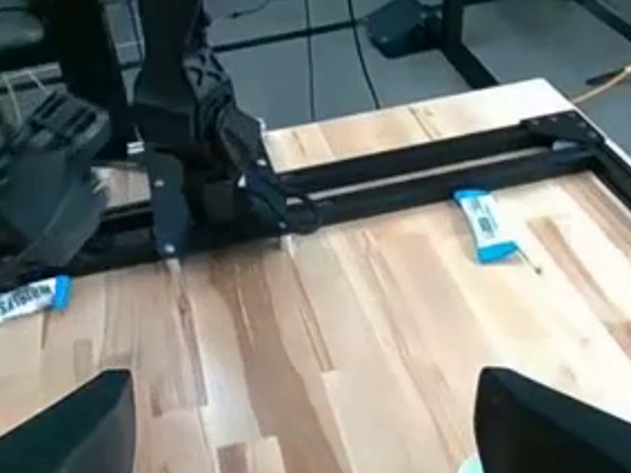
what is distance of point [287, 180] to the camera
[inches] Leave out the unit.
28.4
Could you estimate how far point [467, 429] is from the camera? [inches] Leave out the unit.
20.0
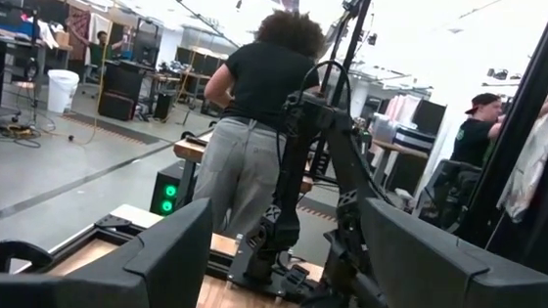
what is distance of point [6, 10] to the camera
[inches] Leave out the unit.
136.0
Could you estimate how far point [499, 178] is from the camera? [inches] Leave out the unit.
22.8
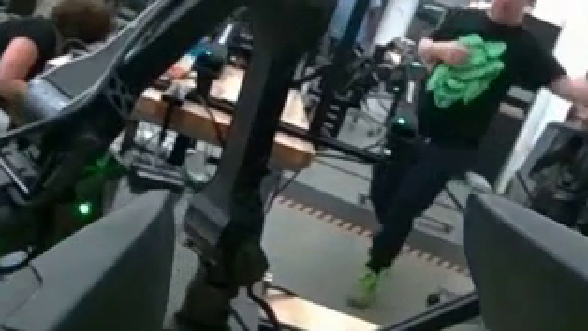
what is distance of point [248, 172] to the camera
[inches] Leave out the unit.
24.6
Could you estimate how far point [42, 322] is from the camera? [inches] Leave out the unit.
2.5
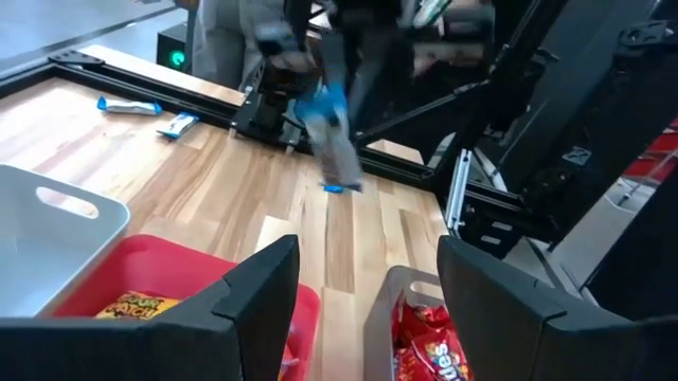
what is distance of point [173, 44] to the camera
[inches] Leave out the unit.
75.9
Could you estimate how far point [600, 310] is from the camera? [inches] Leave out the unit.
2.5
